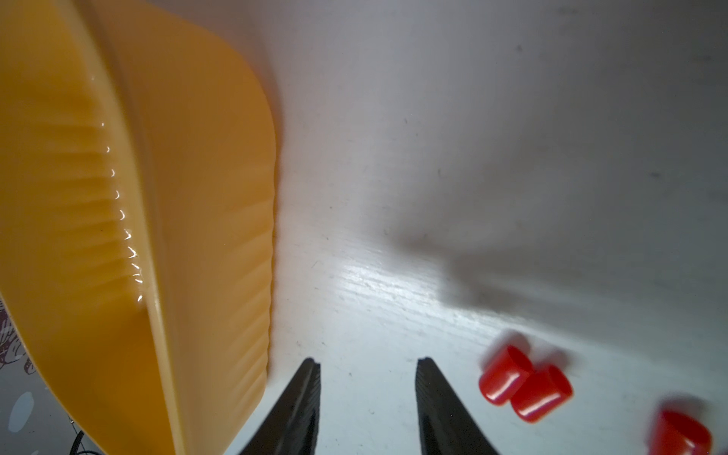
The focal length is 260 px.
> Measure the straight-line distance from the spot at (659,325) to the spot at (360,321). Report lengths in m. Format: JSON
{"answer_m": 0.112}
> Give me the depth of the spot at (508,380). Report lengths in m. Format: JSON
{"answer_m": 0.102}
> Which is farther out, the spot at (64,224) or the spot at (659,325)? Format: JSON
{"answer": "spot at (64,224)"}
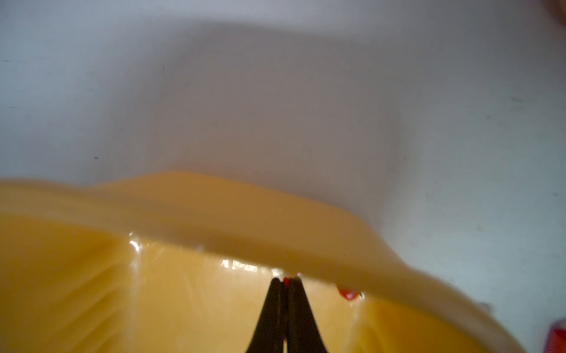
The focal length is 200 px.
> Measure the straight-line distance from the spot at (478,238) to the spot at (501,213). Report lengths in m. Format: JSON
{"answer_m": 0.016}
> Give me the depth of the spot at (478,238). Report lengths in m. Format: JSON
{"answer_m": 0.103}
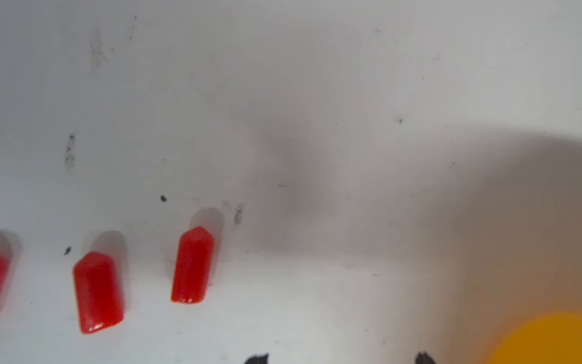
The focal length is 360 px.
> Measure the straight-line distance from the spot at (550,129) to the spot at (260,117). Report lengths in m. Format: JSON
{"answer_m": 0.121}
> Give me the depth of the spot at (550,129). Report lengths in m. Format: JSON
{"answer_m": 0.140}
